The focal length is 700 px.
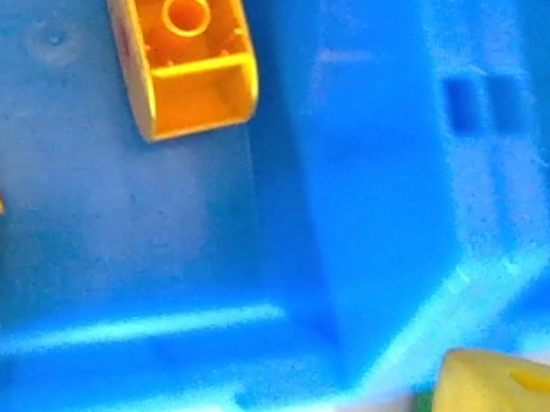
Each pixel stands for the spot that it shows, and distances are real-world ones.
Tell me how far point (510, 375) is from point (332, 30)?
107 millimetres

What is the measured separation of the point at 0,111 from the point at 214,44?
0.072m

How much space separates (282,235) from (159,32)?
72 millimetres

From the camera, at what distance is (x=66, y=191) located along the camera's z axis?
21.6cm

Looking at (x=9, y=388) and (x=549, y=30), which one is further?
(x=549, y=30)

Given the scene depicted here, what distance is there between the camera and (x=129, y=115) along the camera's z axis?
0.223 m

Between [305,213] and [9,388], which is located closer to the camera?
[9,388]

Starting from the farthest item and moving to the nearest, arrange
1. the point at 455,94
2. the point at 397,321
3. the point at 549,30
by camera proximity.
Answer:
the point at 549,30
the point at 397,321
the point at 455,94

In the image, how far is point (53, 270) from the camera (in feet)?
0.703

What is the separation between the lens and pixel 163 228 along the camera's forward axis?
0.226 m

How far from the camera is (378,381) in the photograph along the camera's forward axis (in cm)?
17.8

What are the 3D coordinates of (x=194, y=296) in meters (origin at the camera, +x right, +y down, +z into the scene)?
(-0.027, 0.029, 0.229)

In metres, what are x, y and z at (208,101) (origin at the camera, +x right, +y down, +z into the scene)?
(-0.020, -0.032, 0.208)

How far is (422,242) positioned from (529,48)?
163 millimetres

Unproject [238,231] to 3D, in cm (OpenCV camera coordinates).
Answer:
(-1.3, 0.8, 23.4)

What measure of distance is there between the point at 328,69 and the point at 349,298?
0.188 ft

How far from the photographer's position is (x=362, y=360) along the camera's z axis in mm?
177

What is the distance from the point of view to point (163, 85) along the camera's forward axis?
0.194m

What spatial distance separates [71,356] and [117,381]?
0.066 feet

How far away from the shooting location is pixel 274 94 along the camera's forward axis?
0.212 metres

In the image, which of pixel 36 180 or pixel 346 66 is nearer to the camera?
pixel 346 66

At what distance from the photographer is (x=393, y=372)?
0.576 feet

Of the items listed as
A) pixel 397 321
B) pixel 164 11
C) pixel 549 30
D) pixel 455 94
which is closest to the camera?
pixel 455 94
